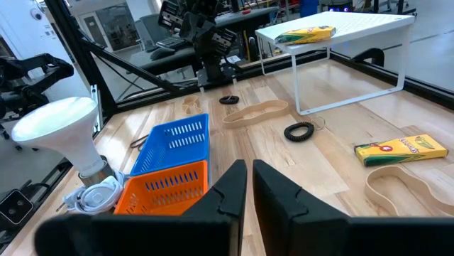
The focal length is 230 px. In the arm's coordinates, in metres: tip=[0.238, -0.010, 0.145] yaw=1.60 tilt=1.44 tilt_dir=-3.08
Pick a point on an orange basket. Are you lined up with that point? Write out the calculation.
Orange basket: pixel (161, 192)
Going straight down, the gripper lands: below the image
Gap right in the image ≈ -0.140 m
Gap up in the image ≈ 0.157 m
Image right, in the arm's axes = (cos(yaw), sin(yaw)) = (cos(1.60), sin(1.60)) = (-0.029, 1.000)
Image up, in the arm's axes = (-sin(yaw), cos(yaw)) = (-1.000, -0.029)
Move = gap right × image right + gap up × image up = -0.140 × (-0.029, 1.000) + 0.157 × (-1.000, -0.029) = (-0.153, -0.145) m
New position = tip + move = (0.238, -0.010) + (-0.153, -0.145) = (0.085, -0.155) m
Length of the move = √((-0.153)² + (-0.145)²) = 0.211 m
Lined up (within 0.02 m)? 0.211 ≥ 0.02, so no
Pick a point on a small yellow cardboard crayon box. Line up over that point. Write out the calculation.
Small yellow cardboard crayon box: pixel (415, 148)
Going straight down, the gripper lands: below the image
Gap right in the image ≈ 0.210 m
Gap up in the image ≈ 0.169 m
Image right, in the arm's axes = (cos(yaw), sin(yaw)) = (cos(1.60), sin(1.60)) = (-0.029, 1.000)
Image up, in the arm's axes = (-sin(yaw), cos(yaw)) = (-1.000, -0.029)
Move = gap right × image right + gap up × image up = 0.210 × (-0.029, 1.000) + 0.169 × (-1.000, -0.029) = (-0.175, 0.205) m
New position = tip + move = (0.238, -0.010) + (-0.175, 0.205) = (0.063, 0.195) m
Length of the move = √((-0.175)² + 0.205²) = 0.270 m
Lined up to begin with (within 0.02 m)? 0.270 ≥ 0.02, so no
